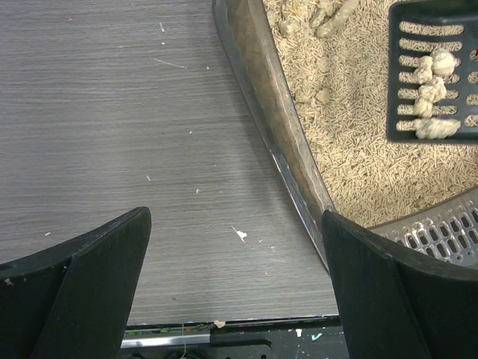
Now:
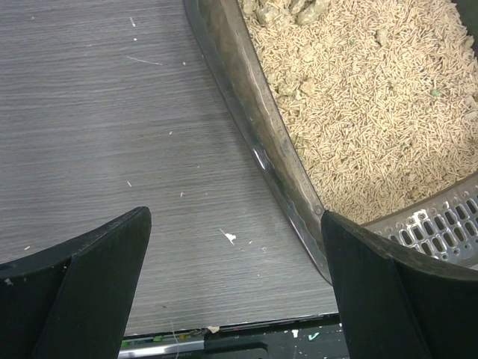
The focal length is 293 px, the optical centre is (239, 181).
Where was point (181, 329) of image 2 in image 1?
[188, 321]
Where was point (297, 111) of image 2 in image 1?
[312, 118]
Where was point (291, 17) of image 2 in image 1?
[311, 30]
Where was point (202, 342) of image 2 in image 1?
[207, 335]
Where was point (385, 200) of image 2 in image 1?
[392, 207]
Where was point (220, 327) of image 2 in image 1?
[226, 323]
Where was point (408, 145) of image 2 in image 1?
[417, 156]
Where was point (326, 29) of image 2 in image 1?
[342, 43]
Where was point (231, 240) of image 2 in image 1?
[242, 238]
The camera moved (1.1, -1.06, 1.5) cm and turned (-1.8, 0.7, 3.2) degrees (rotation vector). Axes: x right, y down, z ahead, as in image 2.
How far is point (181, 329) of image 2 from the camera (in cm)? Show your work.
Same point in image 1: (188, 321)
Lens distortion: small
Without the rotation = (188, 321) rotated by (1.8, -0.7, -3.2) degrees = (193, 313)
Shift in y = 313 - 329 = -16 px
Pixels from centre = 313 - 181 = 132 px
Depth = (focal length * move down - pixels from centre * move ahead) / shift = (293 * (-1.06) - 132 * 1.5) / (-16) = (-310.58 - 198) / (-16) = -508.58 / (-16) = 31.8 cm
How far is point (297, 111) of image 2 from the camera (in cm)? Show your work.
Same point in image 1: (312, 118)
Lens distortion: small
Without the rotation = (312, 118) rotated by (1.8, -0.7, -3.2) degrees = (305, 105)
Shift in x = 305 - 297 = 8 px, too small to triangulate
Depth: about 29.2 cm
